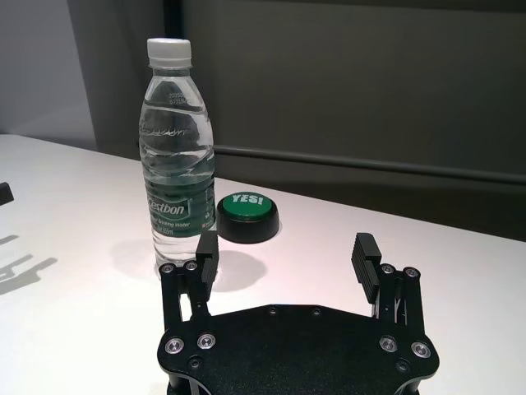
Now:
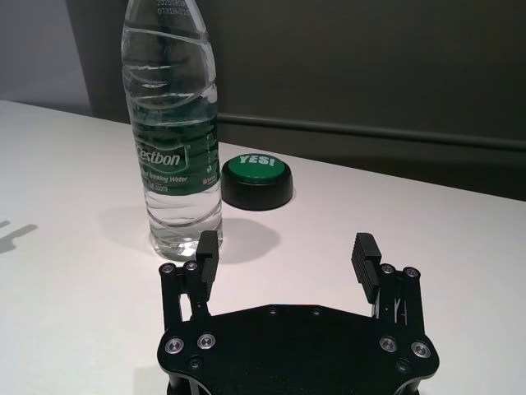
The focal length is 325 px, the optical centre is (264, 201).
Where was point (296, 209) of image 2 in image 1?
[283, 240]
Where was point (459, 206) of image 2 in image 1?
[424, 238]
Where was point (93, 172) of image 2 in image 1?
[102, 207]
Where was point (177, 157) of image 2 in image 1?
[181, 208]
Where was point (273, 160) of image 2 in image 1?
[261, 198]
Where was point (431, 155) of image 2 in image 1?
[412, 183]
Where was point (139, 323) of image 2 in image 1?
[148, 344]
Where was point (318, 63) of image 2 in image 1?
[306, 99]
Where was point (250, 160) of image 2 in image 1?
[241, 199]
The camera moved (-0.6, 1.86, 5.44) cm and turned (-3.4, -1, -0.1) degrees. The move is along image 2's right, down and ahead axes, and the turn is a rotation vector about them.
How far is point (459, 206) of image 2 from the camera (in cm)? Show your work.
Match in image 1: (424, 238)
Lens distortion: small
With the camera's turn undone = (424, 238) rotated by (3.4, 1, 0.1) degrees = (430, 219)
Shift in x = 430 - 459 = -29 px
Pixels from centre = 430 - 264 = 166 px
Depth = (focal length * move right - pixels from centre * move ahead) / shift = (325 * (-0.6) - 166 * 5.44) / (-29) = (-195 - 903.04) / (-29) = -1098.04 / (-29) = 37.9 cm
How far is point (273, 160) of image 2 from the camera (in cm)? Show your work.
Match in image 1: (261, 198)
Lens distortion: small
With the camera's turn undone = (261, 198) rotated by (3.4, 1, 0.1) degrees = (267, 179)
Shift in y = 179 - 160 = 19 px
Pixels from centre = 179 - 201 = -22 px
Depth = (focal length * move down - pixels from centre * move ahead) / shift = (325 * 1.86 - (-22) * 5.44) / 19 = (604.5 - (-119.68)) / 19 = 724.18 / 19 = 38.1 cm
